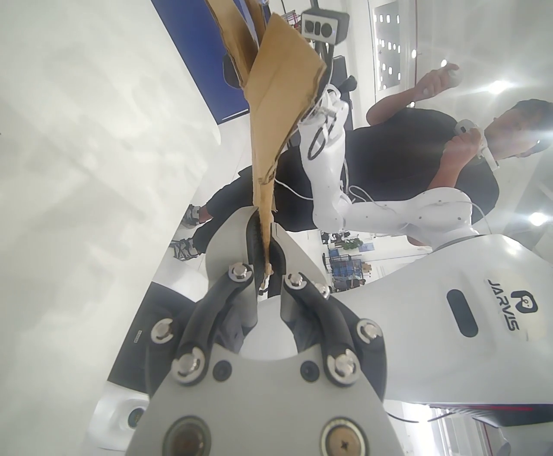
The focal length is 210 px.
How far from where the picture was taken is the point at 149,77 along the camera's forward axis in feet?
1.212

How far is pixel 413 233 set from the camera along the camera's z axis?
1.641ft

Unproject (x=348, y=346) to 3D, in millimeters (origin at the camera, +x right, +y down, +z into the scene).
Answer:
(25, 38, 64)

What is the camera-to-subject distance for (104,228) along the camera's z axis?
255mm

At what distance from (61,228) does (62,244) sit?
0.018 metres

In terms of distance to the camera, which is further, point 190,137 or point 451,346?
point 190,137

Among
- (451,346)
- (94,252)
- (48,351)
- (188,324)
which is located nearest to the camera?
(188,324)

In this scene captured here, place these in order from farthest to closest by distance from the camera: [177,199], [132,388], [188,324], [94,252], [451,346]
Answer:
1. [132,388]
2. [177,199]
3. [451,346]
4. [94,252]
5. [188,324]

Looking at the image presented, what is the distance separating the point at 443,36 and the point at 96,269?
716.3 cm

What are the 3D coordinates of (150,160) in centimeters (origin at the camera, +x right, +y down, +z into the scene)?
(-20.0, -11.5, 34.6)

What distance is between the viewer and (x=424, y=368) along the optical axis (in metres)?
0.299

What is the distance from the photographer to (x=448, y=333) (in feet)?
0.955

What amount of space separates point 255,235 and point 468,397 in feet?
1.284

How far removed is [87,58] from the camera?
260mm

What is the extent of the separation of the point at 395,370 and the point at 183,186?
501 mm

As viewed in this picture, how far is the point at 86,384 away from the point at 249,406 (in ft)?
0.887

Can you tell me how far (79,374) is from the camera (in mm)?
198

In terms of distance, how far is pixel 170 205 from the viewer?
371 mm

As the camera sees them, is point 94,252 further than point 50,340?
Yes

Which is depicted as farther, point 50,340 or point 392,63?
point 392,63

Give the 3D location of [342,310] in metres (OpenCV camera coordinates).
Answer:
(0.030, 0.033, 0.082)

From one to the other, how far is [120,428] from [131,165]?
0.639m

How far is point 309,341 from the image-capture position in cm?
8.0
